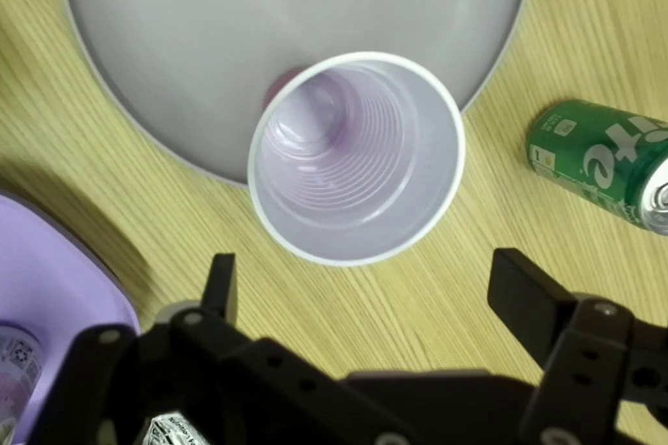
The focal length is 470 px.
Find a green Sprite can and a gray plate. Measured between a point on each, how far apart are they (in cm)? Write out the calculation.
Green Sprite can: pixel (602, 149), depth ≈ 26.8 cm
Gray plate: pixel (191, 49), depth ≈ 28.0 cm
Difference in the image plane ≈ 24.4 cm
Depth difference = 28.0 - 26.8 = 1.2 cm
Straight-line distance = √(difference in the image plane² + depth difference²) = √(24.4² + 1.2²) = 24.4 cm
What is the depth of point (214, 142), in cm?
30.2
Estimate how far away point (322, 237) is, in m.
0.23
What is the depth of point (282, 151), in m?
0.31
